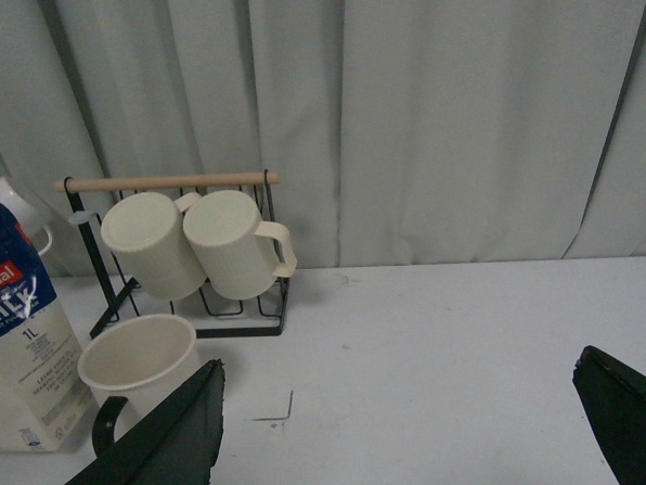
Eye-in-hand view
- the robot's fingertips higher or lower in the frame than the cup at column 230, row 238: lower
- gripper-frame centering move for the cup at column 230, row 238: left: 0.121 metres and down: 0.114 metres
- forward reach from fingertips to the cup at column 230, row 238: 0.294 metres
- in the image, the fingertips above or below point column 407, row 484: above
